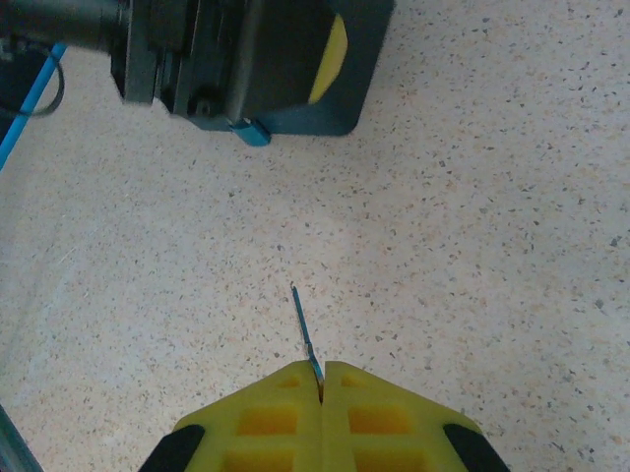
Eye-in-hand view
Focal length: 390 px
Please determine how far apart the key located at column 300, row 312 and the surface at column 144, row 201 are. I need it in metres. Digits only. 0.213
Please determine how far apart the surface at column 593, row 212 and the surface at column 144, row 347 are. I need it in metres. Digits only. 0.322
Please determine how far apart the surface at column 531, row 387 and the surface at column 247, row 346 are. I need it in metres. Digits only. 0.173
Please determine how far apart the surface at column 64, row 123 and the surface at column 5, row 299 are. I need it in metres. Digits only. 0.234
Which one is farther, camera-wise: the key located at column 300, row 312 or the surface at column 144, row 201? surface at column 144, row 201
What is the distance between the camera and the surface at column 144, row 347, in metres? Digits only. 0.314
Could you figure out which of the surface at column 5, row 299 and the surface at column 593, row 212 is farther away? surface at column 5, row 299
